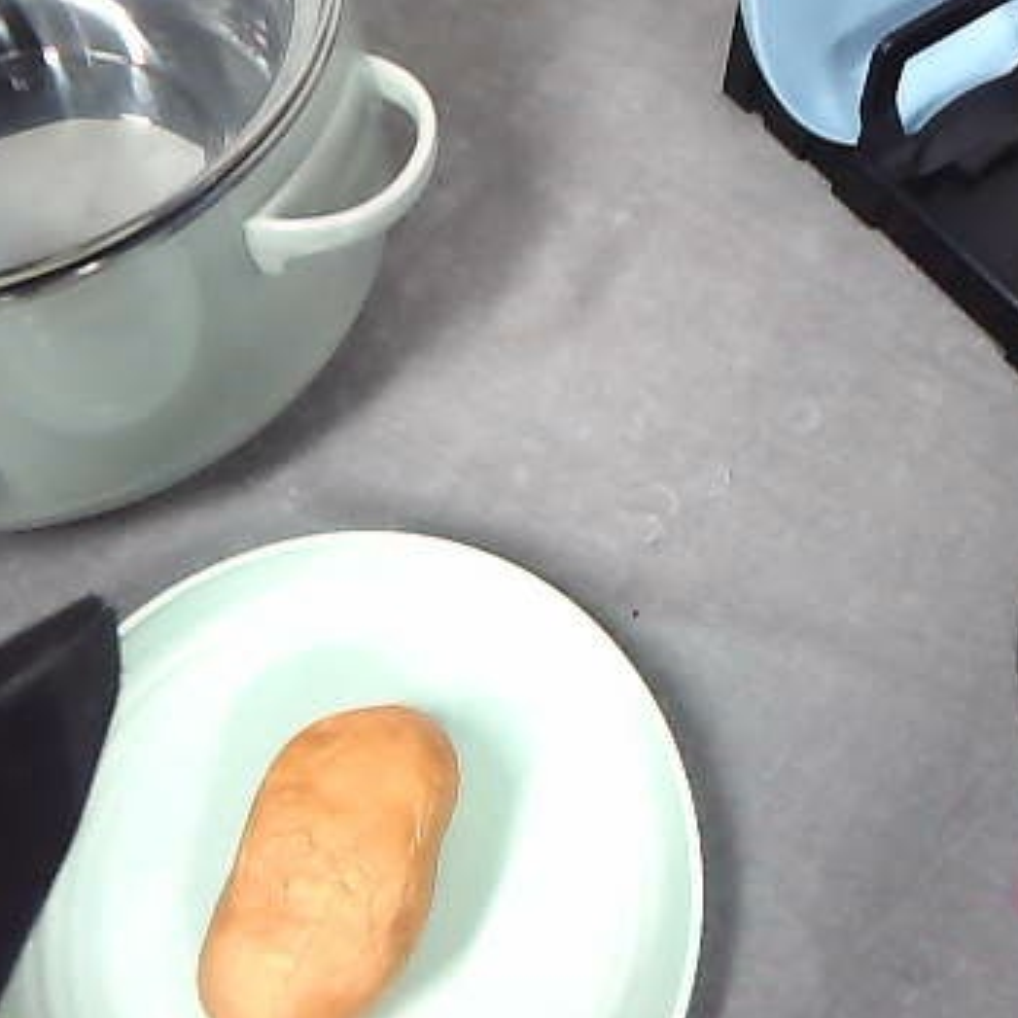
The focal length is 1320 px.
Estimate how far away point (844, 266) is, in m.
0.515
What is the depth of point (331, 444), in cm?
46.6
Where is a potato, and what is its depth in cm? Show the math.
Position in the image: (322, 908)
Endpoints: (243, 840), (427, 906)
Size in the image = √((427 - 243)² + (906 - 840)²) = 195 px
True size ≈ 5.0 cm
Depth = focal length · true size / size in the image = 1320 · 5.0 / 195 = 33.8 cm
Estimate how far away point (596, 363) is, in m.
0.488
